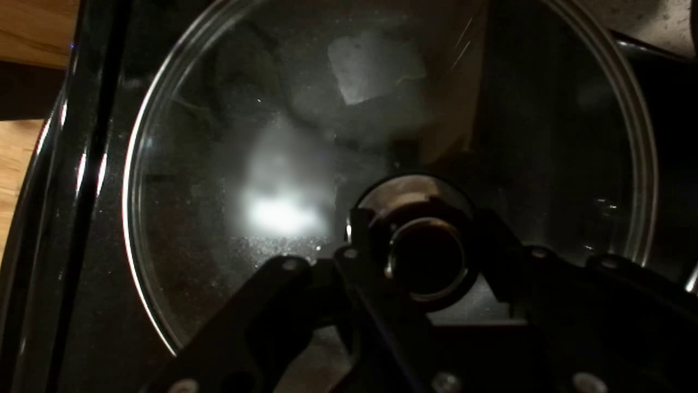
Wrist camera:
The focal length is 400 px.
Q1. How far is point x=356, y=125 from me, looking through this camera in millimetres? Number only.
A1. 256

Q2. What is the distance between the camera and point x=87, y=342 in millimetres? Number only.
A2. 294

Q3. What's the camera's distance to point x=118, y=71 in millimetres? Number only.
A3. 263

Q4. Is point x=22, y=219 set back farther from the camera than point x=331, y=324?
A4. Yes

Q5. Compare the depth of point x=176, y=365 and point x=491, y=59; which is closer to the camera?
A5. point x=176, y=365

